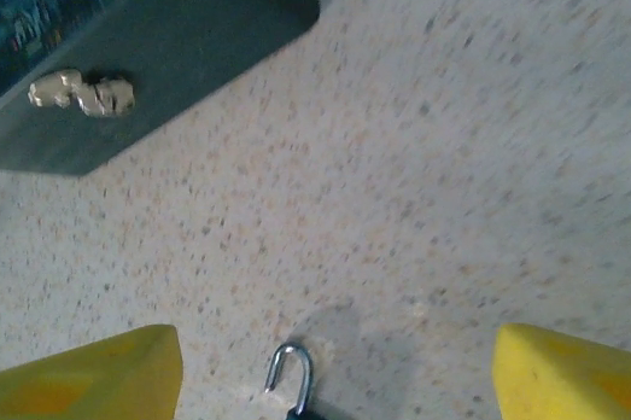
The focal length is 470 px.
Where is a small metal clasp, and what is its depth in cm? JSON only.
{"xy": [83, 95], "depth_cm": 17.9}
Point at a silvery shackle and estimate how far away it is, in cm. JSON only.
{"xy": [291, 366], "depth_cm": 18.7}
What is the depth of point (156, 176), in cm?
23.0
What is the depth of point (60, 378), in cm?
7.2
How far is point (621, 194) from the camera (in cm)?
14.2
